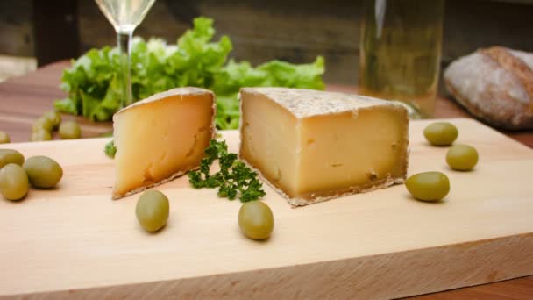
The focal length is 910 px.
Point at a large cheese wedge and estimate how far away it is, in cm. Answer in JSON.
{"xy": [322, 142], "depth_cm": 55.9}
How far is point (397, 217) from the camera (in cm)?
54.1
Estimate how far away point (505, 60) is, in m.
0.78
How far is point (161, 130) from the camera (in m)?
0.58
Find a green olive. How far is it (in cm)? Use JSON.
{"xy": [152, 210], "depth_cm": 51.3}
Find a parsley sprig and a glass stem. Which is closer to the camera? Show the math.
Parsley sprig: at (227, 175), depth: about 58.7 cm
Glass stem: at (125, 66), depth: about 66.6 cm
Comparison: 58.7 < 66.6
Closer to the camera: parsley sprig
